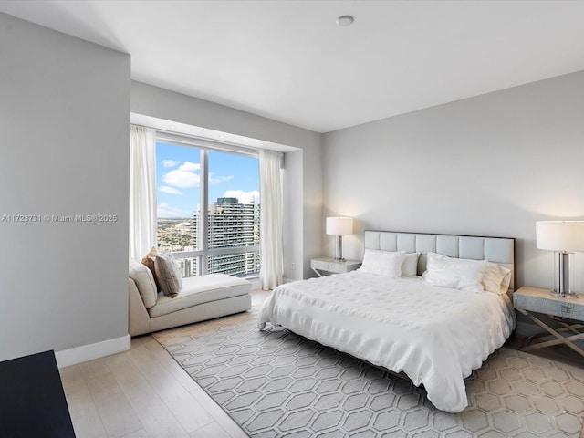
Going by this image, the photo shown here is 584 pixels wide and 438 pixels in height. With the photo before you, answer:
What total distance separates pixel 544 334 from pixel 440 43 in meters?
3.17

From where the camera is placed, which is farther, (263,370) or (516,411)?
(263,370)

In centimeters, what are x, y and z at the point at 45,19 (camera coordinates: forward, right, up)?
(242, -196, 158)

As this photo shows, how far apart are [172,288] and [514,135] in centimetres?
435

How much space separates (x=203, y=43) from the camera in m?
2.70

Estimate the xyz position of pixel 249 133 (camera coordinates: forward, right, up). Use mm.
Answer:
(4543, -632, 1272)

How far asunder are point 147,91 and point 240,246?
2.75 m

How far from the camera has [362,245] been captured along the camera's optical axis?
5.06 m

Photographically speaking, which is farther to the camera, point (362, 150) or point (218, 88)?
point (362, 150)

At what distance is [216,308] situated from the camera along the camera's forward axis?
386 cm

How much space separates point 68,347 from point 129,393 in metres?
0.85

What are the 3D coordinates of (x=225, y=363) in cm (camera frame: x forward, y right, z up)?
(275, -60, -131)

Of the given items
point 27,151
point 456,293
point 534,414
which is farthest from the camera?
point 456,293

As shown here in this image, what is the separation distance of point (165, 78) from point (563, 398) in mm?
4606

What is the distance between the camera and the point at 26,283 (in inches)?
96.5

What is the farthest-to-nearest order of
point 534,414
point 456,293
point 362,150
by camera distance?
point 362,150
point 456,293
point 534,414

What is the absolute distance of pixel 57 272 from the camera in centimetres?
260

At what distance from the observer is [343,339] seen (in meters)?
2.64

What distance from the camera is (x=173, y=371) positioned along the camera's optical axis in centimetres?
259

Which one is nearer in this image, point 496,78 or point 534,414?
point 534,414

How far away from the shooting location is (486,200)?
3.73 m

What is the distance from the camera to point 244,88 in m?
3.65

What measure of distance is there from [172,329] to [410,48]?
381 cm
